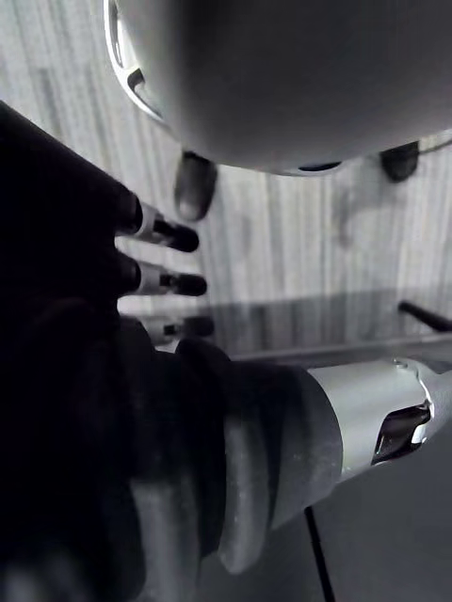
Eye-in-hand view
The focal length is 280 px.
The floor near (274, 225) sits 58.6 cm from the camera.
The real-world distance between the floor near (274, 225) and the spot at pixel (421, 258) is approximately 33.8 cm.
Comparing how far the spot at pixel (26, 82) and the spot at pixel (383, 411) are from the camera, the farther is the spot at pixel (26, 82).
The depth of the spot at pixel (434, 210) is 59.8 cm.
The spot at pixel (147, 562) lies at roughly 4.6 cm from the camera.
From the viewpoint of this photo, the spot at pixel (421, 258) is 62.8 cm away.
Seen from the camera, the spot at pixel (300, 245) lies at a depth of 60.3 cm.
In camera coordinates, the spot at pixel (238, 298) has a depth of 63.3 cm.
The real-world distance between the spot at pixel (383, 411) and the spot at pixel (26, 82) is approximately 72.1 cm.
